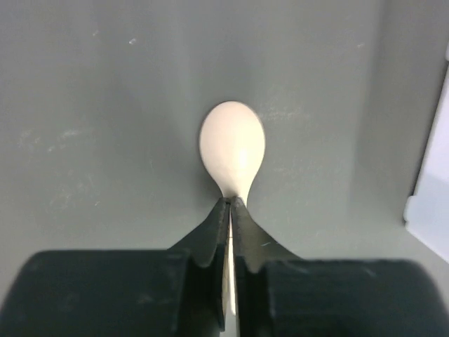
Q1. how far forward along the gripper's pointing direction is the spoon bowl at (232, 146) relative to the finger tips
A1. ~1.3cm

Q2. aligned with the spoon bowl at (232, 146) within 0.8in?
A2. nope

